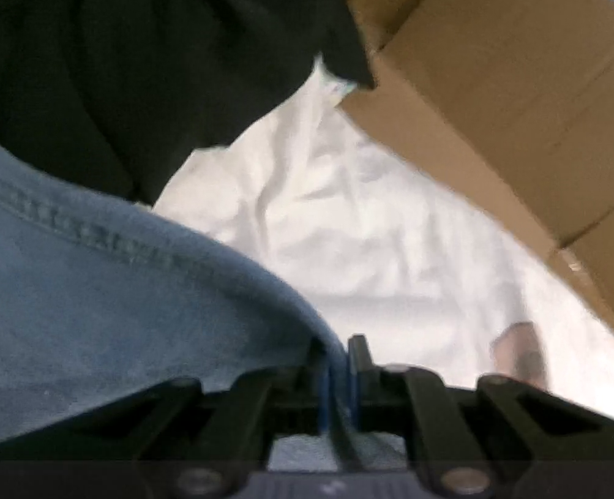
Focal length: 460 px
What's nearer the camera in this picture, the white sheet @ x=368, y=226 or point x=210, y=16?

It looks like point x=210, y=16 is nearer.

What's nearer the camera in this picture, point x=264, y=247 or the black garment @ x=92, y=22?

It looks like the black garment @ x=92, y=22 is nearer.

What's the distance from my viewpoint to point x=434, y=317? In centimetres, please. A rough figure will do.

28 centimetres from the camera.

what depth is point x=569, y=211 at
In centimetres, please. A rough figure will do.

The camera is 41 centimetres from point x=569, y=211.

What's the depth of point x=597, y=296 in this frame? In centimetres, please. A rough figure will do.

42 centimetres, roughly.

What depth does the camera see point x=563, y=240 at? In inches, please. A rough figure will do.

Roughly 17 inches.

